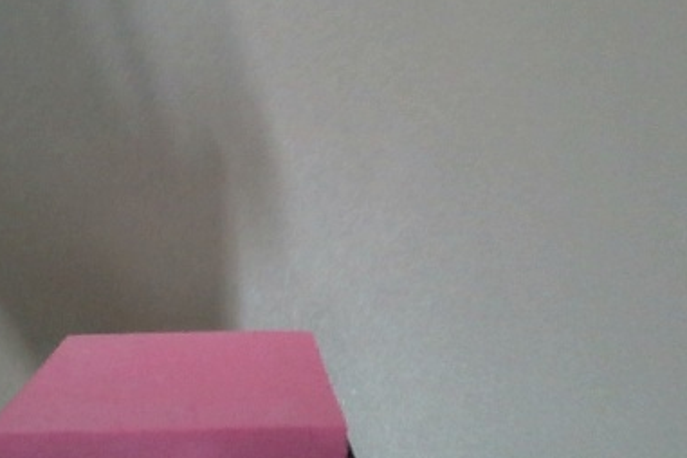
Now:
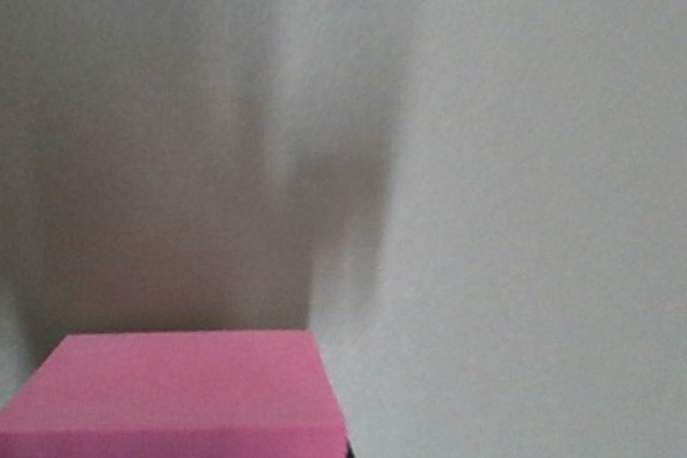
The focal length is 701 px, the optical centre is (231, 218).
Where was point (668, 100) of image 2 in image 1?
[429, 393]
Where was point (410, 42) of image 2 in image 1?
hidden
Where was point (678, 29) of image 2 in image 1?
[410, 352]
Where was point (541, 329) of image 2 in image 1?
out of view
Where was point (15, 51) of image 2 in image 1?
out of view
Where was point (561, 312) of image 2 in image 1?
out of view
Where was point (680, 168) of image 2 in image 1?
[465, 427]
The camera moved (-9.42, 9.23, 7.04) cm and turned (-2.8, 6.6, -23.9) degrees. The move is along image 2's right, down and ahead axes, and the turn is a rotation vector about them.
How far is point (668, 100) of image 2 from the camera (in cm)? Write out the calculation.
Same point in image 1: (429, 393)
Lens distortion: small
Without the rotation = (429, 393) rotated by (2.8, -6.6, 23.9) degrees = (267, 402)
Disparity in x = 267 − 668 = -401 px
Pixels from centre = 267 − 231 = 36 px
Depth = (focal length × move right − pixels from centre × move ahead) / disparity = (701 × (-9.42) − 36 × 7.04) / (-401) = (-6603.42 − 253.44) / (-401) = -6856.86 / (-401) = 17.1 cm
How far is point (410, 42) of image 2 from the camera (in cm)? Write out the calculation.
Same point in image 1: hidden, so can't triangulate
Depth ≈ 16.0 cm
